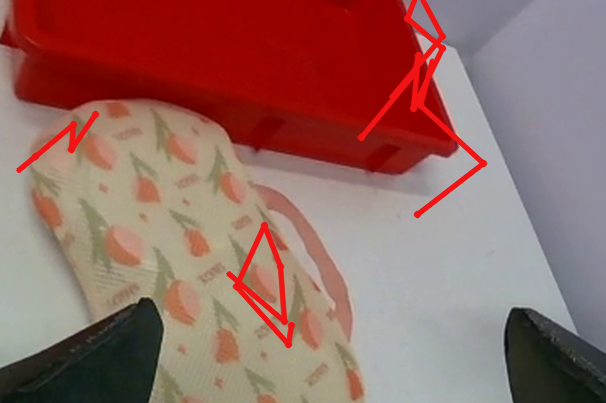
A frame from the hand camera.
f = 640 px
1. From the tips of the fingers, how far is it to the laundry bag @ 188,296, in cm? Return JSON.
{"result_cm": 27.3}
